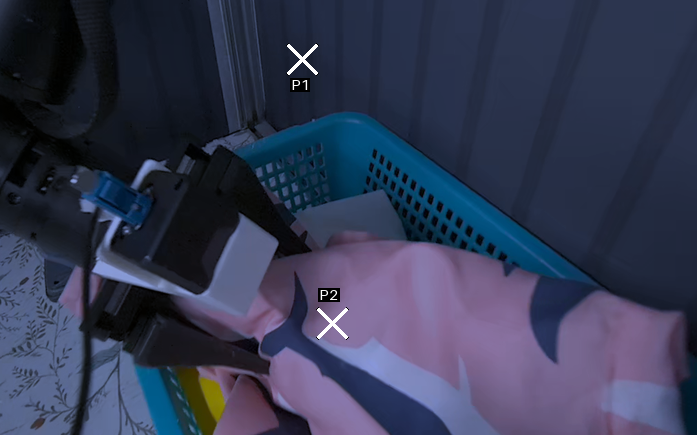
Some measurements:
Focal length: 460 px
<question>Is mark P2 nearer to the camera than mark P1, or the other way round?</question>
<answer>Mark P2.</answer>
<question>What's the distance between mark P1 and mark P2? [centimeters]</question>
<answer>37 cm.</answer>
